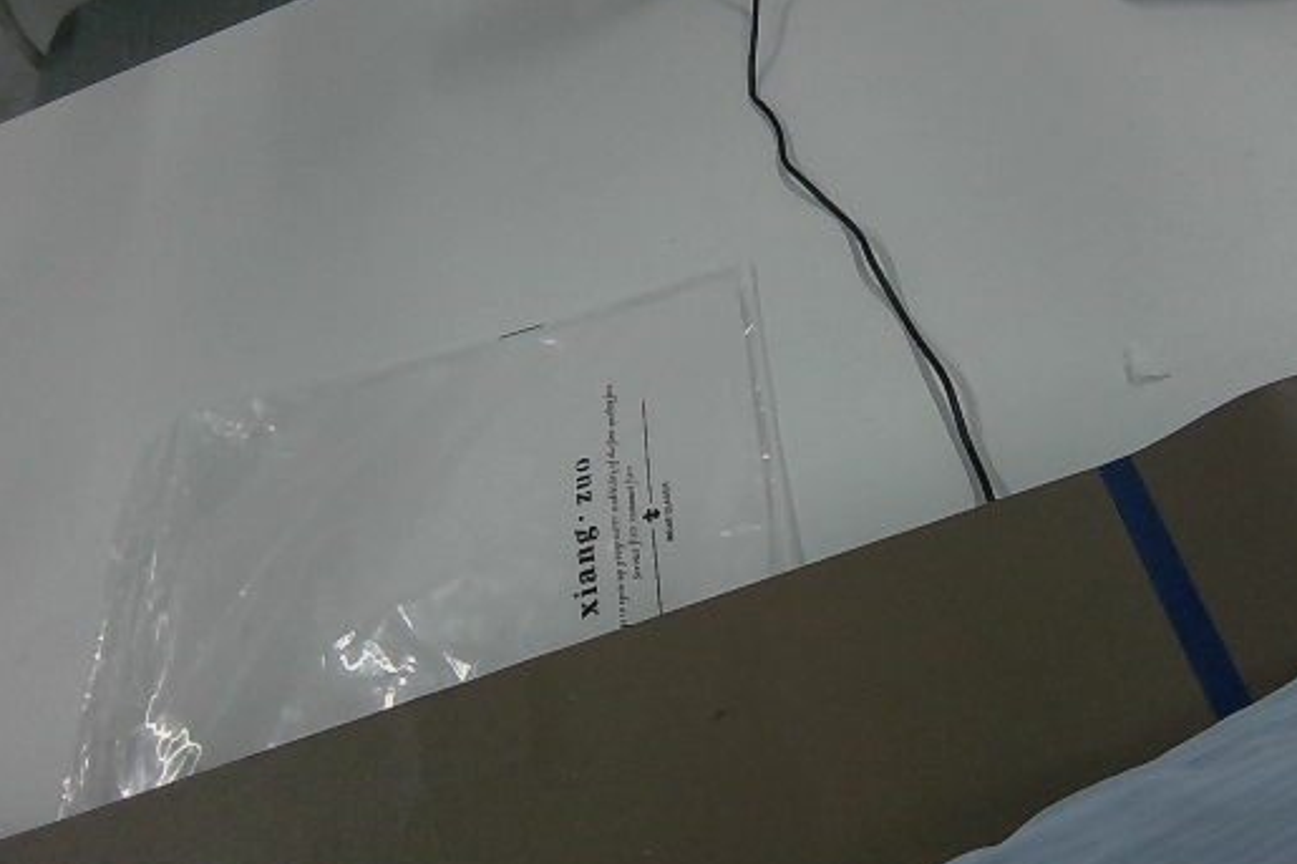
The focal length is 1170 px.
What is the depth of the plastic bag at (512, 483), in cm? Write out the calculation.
Physical span ≈ 34.5 cm
Endpoints: (103, 624), (768, 396)
Apparent span = √((768 − 103)² + (624 − 396)²) = 703 px
Distance from the camera = focal length × physical span / apparent span = 1170 × 34.5 / 703 = 57.4 cm
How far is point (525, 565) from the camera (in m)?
0.521
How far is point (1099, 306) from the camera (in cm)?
51.8
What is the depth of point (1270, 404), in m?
0.340
